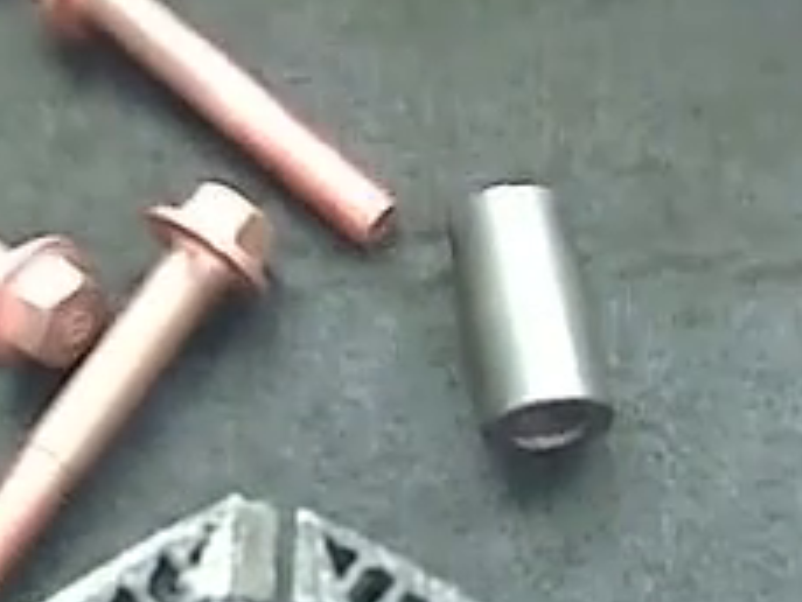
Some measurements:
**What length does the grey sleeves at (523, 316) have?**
Best guess, 4.0 centimeters.

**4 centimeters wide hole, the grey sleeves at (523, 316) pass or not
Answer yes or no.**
Yes.

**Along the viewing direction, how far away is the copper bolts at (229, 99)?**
That's 25.4 centimeters.

